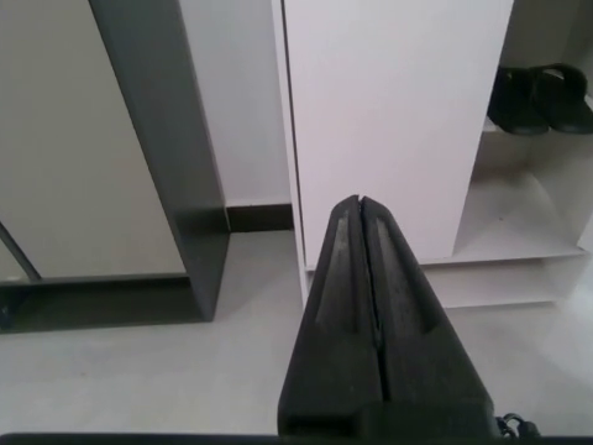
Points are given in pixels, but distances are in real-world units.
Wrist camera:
pixel 90,67 to pixel 66,291 straight line:
0.405 m
pixel 14,341 observed depth:
0.617 m
true distance pixel 114,80 to pixel 14,341:
0.458 m
pixel 90,67 depth:
0.374 m
depth of pixel 198,80:
0.590 m
depth of pixel 239,349:
0.573 m
depth margin pixel 66,291 over pixel 303,29:
0.306 m
pixel 114,80 distance from lens:
0.381 m
